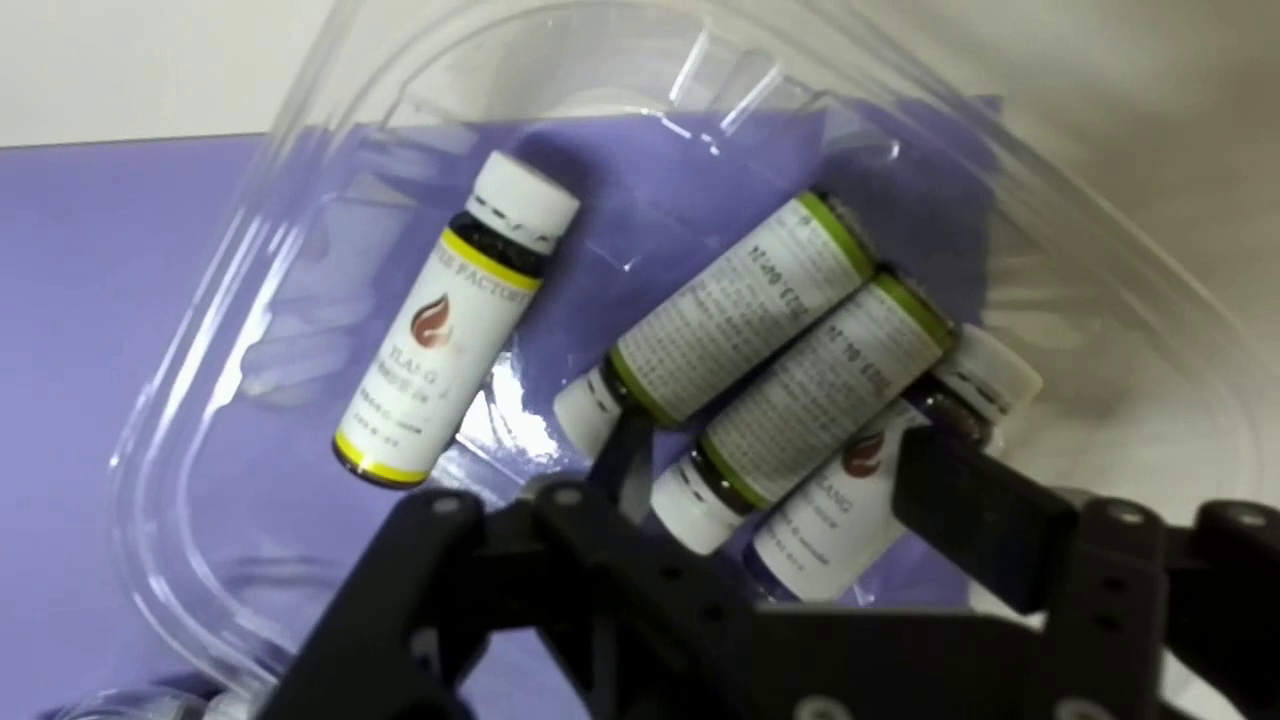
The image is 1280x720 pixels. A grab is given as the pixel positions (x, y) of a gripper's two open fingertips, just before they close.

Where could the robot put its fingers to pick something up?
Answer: [[379, 267], [550, 367]]

